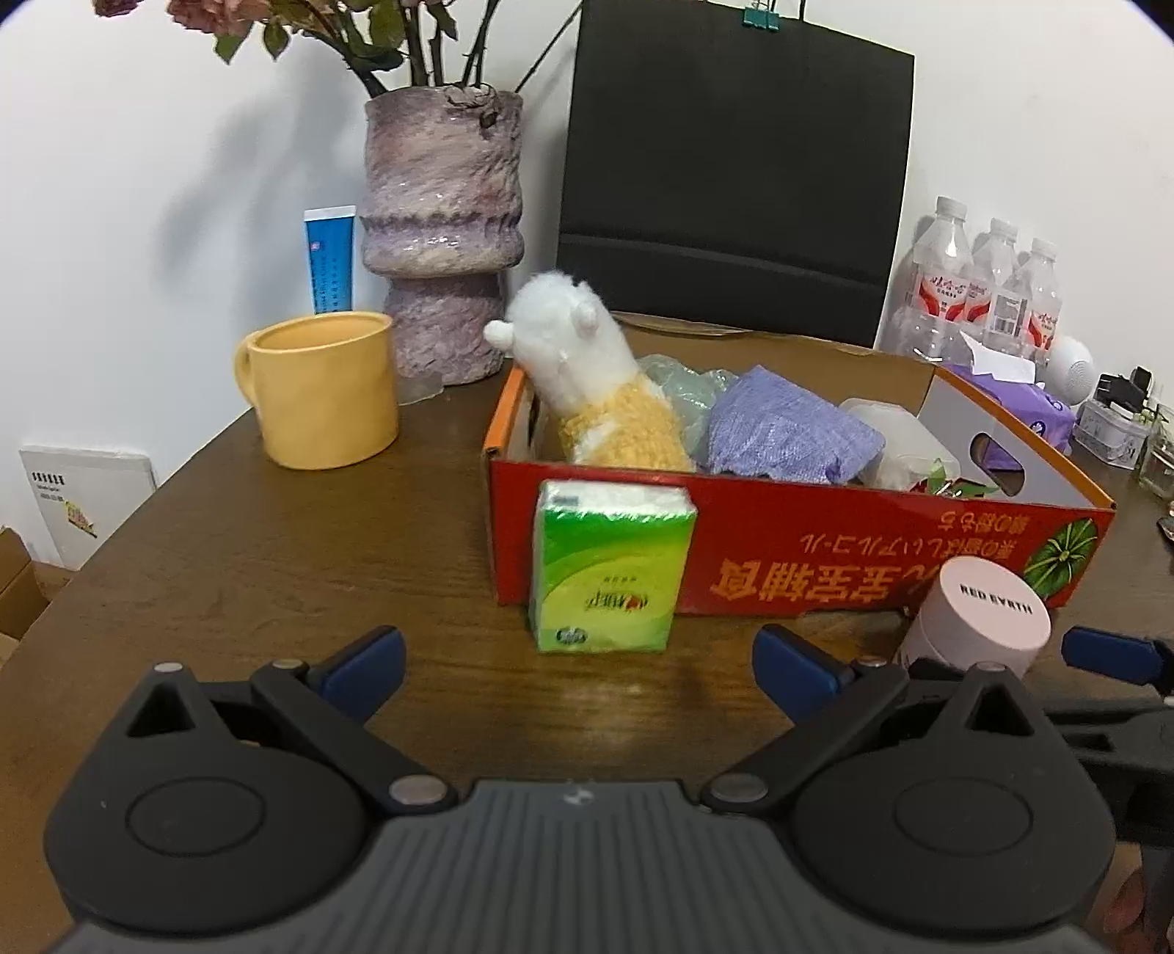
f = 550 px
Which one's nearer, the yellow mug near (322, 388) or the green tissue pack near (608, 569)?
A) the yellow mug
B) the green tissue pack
B
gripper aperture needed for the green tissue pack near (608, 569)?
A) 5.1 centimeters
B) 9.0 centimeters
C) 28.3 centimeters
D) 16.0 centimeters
A
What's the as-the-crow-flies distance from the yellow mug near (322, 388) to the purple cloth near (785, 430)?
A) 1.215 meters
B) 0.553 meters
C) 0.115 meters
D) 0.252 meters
D
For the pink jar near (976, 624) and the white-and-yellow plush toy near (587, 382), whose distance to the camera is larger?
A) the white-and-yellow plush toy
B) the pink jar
A
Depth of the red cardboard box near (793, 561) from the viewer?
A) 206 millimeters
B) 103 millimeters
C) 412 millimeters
A
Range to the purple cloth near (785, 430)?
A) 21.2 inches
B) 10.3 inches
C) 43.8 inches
B
